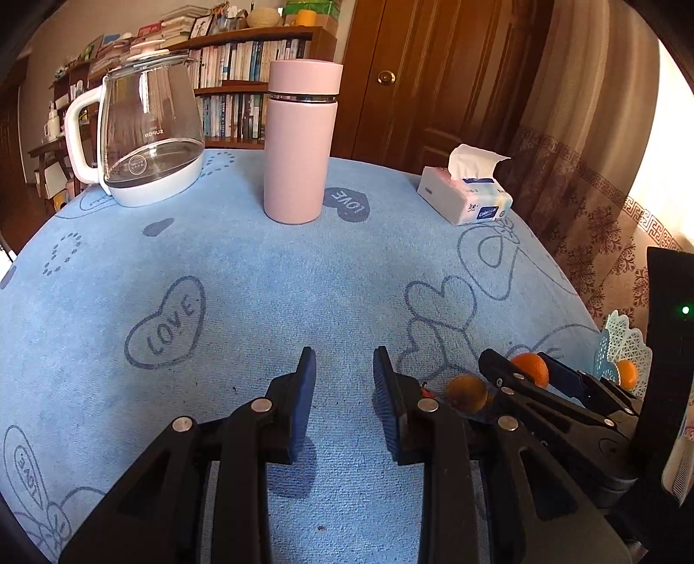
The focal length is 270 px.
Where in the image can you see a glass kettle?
(147, 135)

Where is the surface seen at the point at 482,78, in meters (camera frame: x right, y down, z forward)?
(0.590, -0.891, 0.767)

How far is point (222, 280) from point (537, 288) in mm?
339

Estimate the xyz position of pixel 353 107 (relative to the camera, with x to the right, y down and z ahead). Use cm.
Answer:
(4.1, -79.0, 99.4)

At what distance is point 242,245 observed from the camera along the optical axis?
0.225 metres

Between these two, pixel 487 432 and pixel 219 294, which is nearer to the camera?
pixel 487 432

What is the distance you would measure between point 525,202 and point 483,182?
60.7 cm

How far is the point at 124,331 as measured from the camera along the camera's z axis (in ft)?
0.467

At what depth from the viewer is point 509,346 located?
19.8 centimetres

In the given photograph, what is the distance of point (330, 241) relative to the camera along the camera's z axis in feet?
0.821

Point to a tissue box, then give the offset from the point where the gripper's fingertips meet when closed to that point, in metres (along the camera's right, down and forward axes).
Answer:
(466,195), offset (0.154, -0.148, 0.166)

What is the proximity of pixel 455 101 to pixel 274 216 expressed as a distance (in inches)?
43.33

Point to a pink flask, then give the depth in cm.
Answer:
[299, 141], 20.4 cm

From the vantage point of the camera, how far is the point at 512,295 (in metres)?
0.245

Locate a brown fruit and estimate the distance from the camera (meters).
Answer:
[466,393], 0.146 meters

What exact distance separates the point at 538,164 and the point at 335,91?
33.07 inches

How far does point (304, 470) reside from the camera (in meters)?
0.117

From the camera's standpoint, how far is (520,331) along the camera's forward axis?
0.213 m

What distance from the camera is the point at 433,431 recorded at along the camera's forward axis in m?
0.065

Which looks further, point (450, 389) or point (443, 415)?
point (450, 389)

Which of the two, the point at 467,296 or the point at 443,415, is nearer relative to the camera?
the point at 443,415
